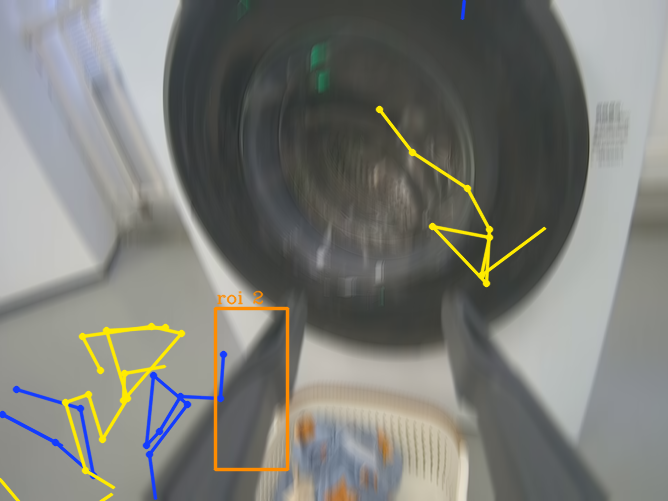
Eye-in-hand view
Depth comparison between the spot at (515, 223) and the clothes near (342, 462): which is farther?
the clothes near (342, 462)
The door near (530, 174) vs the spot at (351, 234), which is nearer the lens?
the door near (530, 174)
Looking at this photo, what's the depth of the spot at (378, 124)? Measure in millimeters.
382mm
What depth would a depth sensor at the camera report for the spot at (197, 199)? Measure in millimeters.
453mm
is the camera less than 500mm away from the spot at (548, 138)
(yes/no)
yes
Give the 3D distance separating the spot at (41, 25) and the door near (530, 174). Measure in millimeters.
1782mm
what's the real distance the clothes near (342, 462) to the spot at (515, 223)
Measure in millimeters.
366mm
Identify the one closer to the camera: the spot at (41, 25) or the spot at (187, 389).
the spot at (187, 389)
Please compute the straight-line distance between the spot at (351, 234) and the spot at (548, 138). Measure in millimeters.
264mm
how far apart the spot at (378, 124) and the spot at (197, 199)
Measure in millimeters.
246mm
